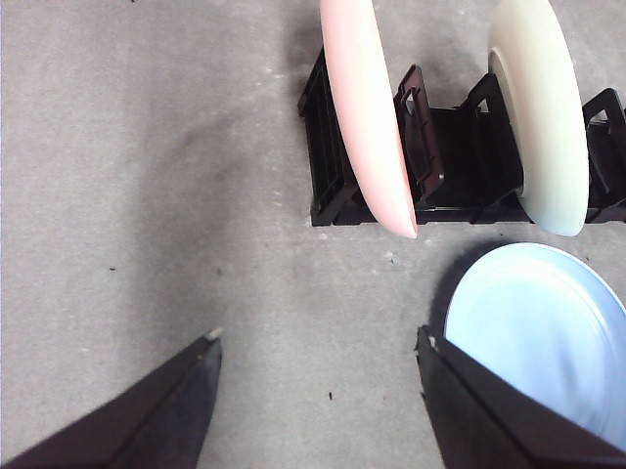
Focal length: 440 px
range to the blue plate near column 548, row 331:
39.9 cm
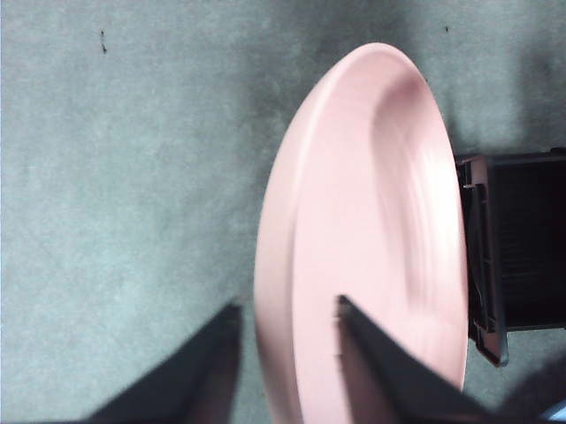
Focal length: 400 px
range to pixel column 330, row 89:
13.3 cm
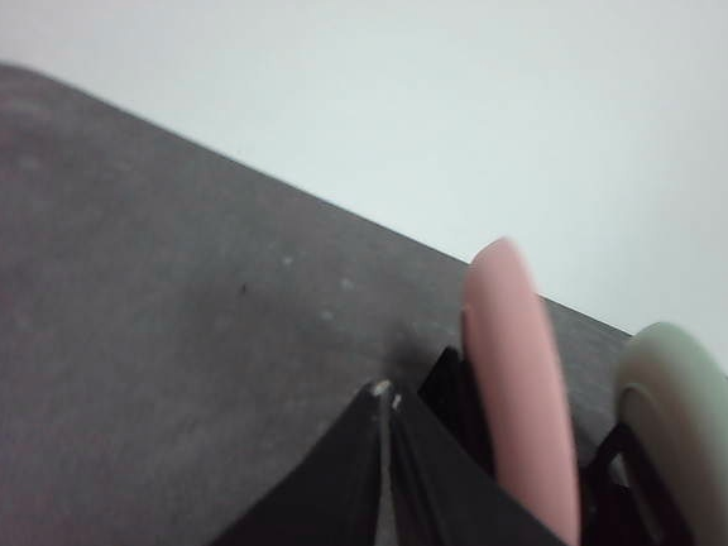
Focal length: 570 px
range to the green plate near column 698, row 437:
32.0 cm
